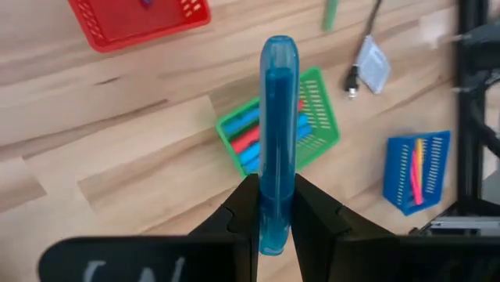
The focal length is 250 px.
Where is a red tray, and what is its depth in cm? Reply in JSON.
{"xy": [120, 23], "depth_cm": 26.3}
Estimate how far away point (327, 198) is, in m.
0.080
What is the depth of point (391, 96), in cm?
46.8
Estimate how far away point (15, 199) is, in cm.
25.9
